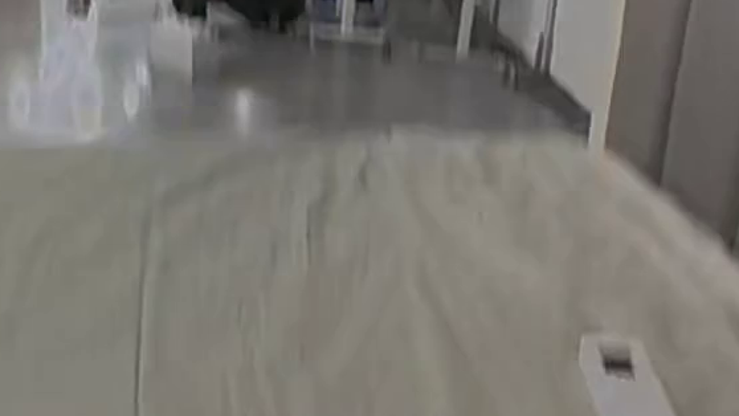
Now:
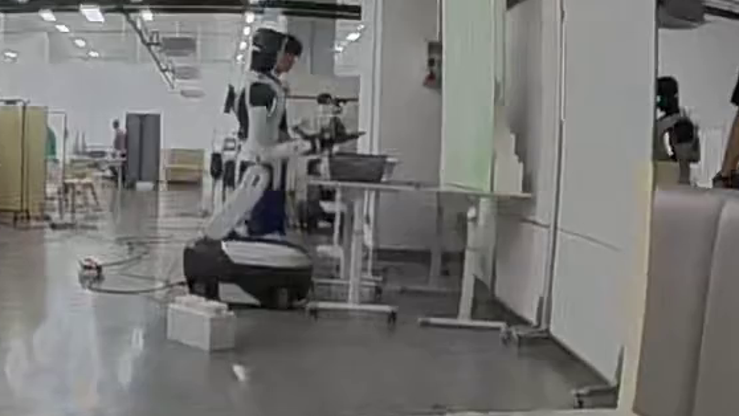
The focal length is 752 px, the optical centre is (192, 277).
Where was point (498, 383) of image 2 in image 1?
[492, 117]
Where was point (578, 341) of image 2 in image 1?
[575, 83]
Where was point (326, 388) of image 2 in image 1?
[311, 112]
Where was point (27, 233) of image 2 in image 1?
out of view
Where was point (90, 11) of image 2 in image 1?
out of view
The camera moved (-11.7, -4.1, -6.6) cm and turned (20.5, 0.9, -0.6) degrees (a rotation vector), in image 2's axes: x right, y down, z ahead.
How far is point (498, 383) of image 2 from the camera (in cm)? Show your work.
Match in image 1: (492, 117)
Lens distortion: too large to triangulate
Estimated depth ≈ 285.9 cm
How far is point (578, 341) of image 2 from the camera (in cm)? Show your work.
Match in image 1: (575, 83)
Lens distortion: too large to triangulate
Estimated depth ≈ 297.2 cm
